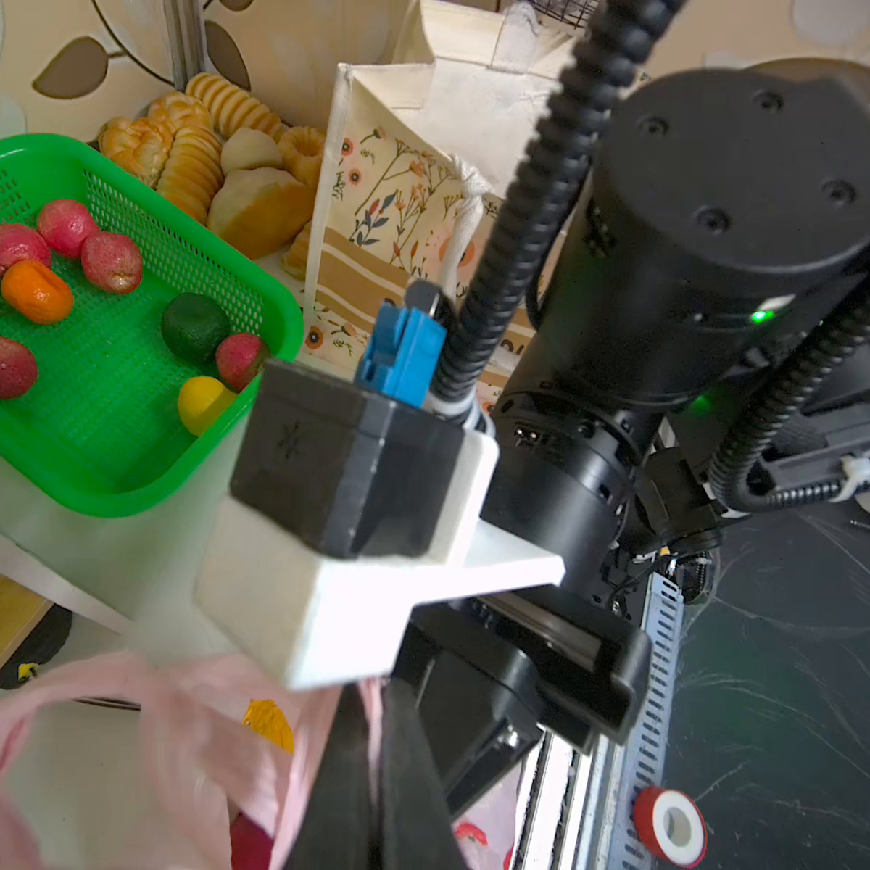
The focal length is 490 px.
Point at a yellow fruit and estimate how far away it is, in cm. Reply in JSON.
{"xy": [206, 396], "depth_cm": 46.3}
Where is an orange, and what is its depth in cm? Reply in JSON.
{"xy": [37, 291], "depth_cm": 47.8}
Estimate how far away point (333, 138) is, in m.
0.336
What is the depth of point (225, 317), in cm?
51.2
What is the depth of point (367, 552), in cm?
7.9
